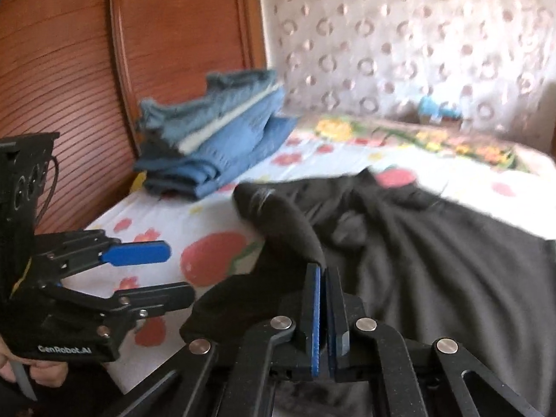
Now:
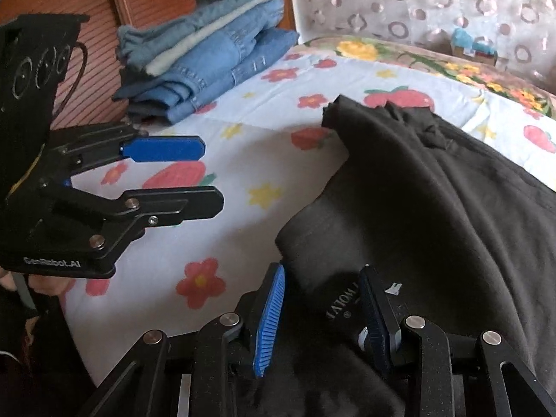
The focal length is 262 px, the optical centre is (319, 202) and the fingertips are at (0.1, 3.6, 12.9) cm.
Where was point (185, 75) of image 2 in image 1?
[213, 156]
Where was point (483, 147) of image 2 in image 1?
[458, 206]
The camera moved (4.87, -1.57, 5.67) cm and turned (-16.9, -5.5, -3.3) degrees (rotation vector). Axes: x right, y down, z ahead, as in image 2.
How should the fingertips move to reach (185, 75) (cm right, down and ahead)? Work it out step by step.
Same point in image 1: (213, 156)
Lens distortion: too large to triangulate
Estimated depth ≈ 23.9 cm
Right of the camera ≈ -15.0 cm
Down from the camera ≈ -14.2 cm
Offset = (right, down, depth) - fingertips = (-15.0, -14.2, 23.9) - (0.1, 3.6, 12.9) = (-15.1, -17.8, 11.0) cm
If I closed now, would that point be between the fingertips? no
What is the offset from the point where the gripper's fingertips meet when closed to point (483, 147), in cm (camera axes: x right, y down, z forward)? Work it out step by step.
Same point in image 1: (458, 206)
Lens distortion: too large to triangulate
Estimated depth ≈ 18.7 cm
Right of the camera ≈ 13.8 cm
Down from the camera ≈ -4.7 cm
Offset = (right, down, depth) - fingertips = (13.8, -4.7, 18.7) - (0.1, 3.6, 12.9) = (13.7, -8.3, 5.8) cm
If I closed now, would that point be between the fingertips? no
